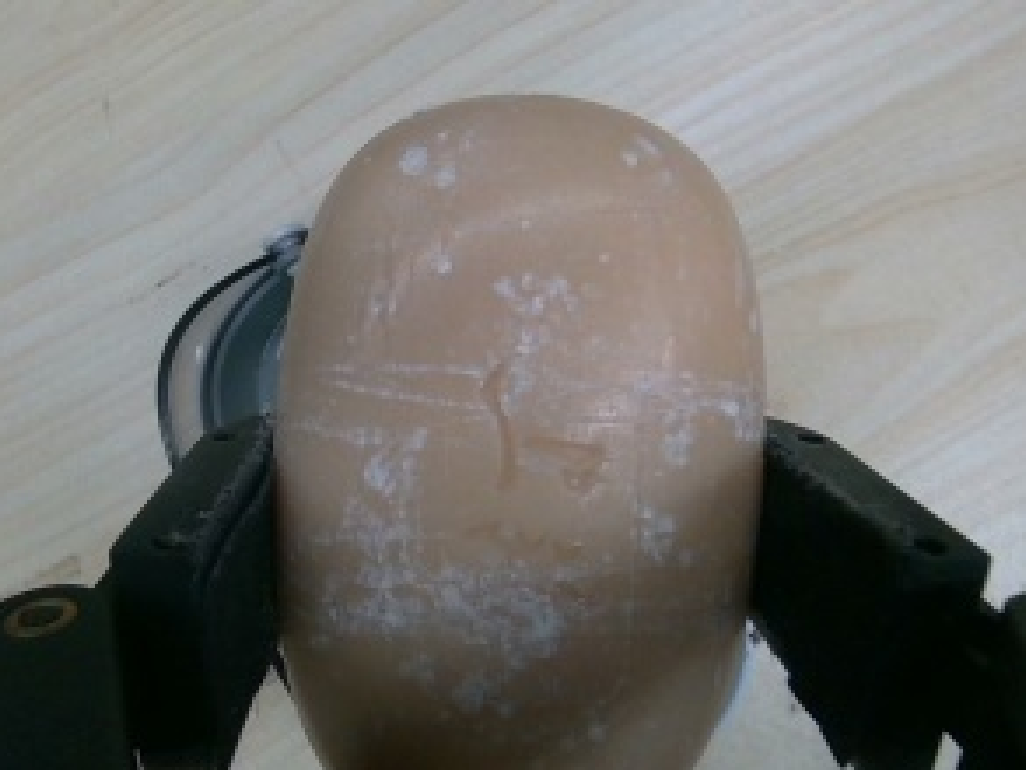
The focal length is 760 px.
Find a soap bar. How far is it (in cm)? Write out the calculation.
Pixel: (520, 400)
Opposite edges: (278, 467), (758, 467)
Span in pixels = 758 - 278 = 480 px
Real span ≈ 5.1 cm
Depth = focal length × real span / span in pixels = 760 × 5.1 / 480 = 8.1 cm
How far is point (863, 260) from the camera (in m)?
0.189
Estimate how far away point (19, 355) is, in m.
0.210
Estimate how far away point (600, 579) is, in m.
0.075
